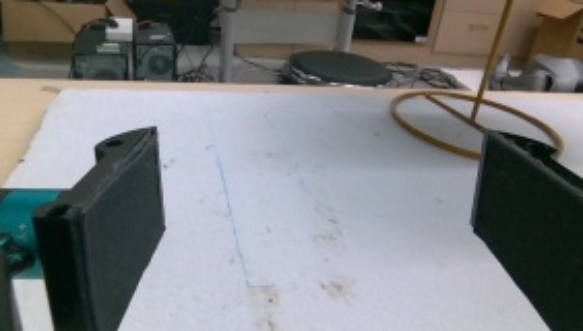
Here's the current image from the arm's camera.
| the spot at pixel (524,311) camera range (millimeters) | 232 |
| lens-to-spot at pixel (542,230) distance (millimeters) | 83 |
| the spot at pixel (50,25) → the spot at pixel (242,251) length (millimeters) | 2432 |
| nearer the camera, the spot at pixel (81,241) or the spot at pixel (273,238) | spot at pixel (81,241) |
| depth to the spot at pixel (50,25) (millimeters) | 2210 |
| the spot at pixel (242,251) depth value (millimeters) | 245 |
